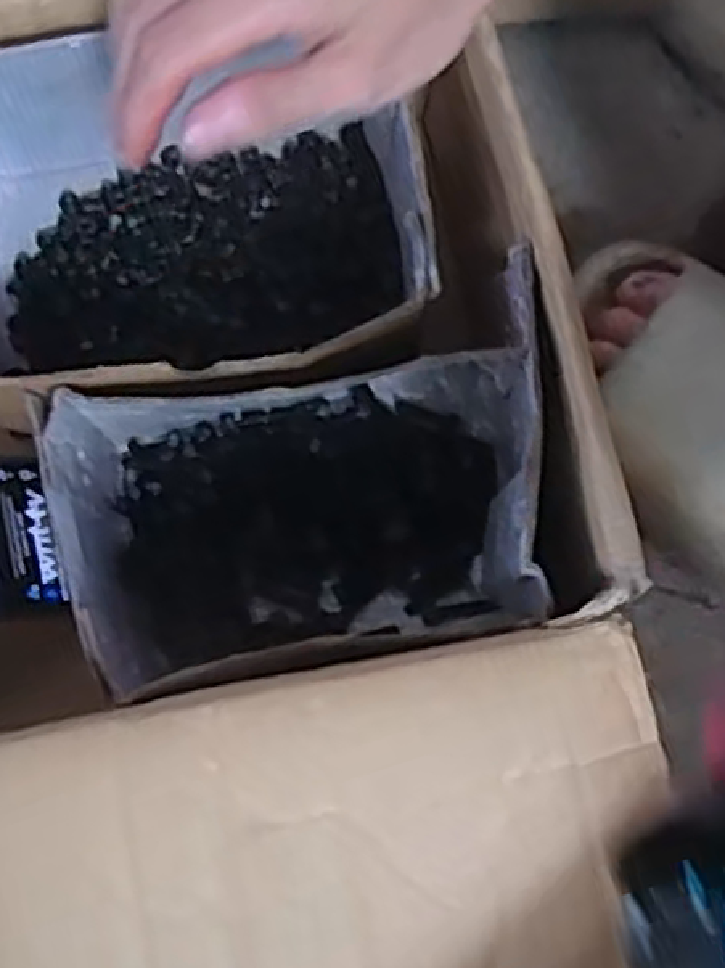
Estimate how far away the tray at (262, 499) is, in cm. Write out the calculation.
Endpoints: (52, 529), (543, 431)
Physical size ≈ 21.1 cm
Apparent size = √((543 − 52)² + (529 − 431)²) = 501 px
Focal length ≈ 1090 px
Distance = focal length × physical size / apparent size = 1090 × 21.1 / 501 = 45.9 cm
